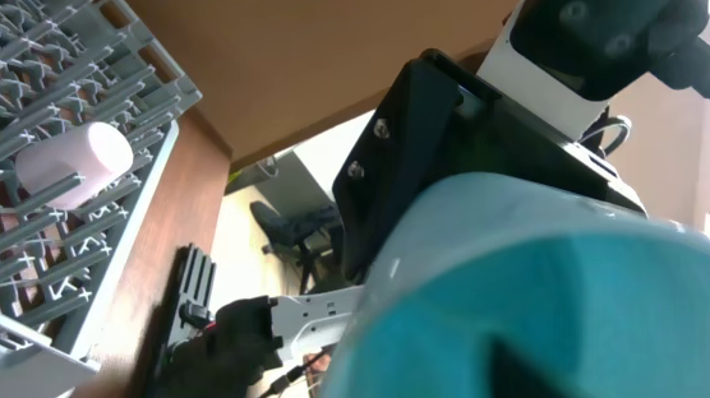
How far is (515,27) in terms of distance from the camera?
15.6 centimetres

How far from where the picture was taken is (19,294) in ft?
1.300

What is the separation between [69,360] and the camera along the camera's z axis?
0.317 meters

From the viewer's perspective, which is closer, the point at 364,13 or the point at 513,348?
the point at 513,348

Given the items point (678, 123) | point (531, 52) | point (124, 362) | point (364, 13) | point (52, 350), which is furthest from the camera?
point (678, 123)

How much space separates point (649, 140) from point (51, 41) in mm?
3648

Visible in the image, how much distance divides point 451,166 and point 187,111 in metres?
0.789

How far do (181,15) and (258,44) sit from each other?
0.133 m

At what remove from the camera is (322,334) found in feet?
1.499

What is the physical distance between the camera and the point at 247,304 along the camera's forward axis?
471mm

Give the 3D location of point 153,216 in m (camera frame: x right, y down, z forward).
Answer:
(-0.295, 0.026, 0.620)

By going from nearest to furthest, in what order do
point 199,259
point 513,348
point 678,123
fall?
point 513,348 < point 199,259 < point 678,123

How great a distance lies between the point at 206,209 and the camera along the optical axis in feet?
2.463

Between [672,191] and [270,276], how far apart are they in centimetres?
329.3

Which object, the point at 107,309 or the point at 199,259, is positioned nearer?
the point at 107,309

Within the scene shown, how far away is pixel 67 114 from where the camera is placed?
1.747 feet

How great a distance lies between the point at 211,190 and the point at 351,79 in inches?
13.42

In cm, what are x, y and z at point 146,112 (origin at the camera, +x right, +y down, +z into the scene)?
(-30.6, -12.6, 62.2)

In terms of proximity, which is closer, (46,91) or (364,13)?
(46,91)

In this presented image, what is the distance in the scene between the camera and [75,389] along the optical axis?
16.23 inches

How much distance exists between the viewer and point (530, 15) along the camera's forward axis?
147 mm

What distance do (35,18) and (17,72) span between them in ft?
0.278

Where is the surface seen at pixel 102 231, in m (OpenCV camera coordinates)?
(-0.297, 0.039, 0.497)
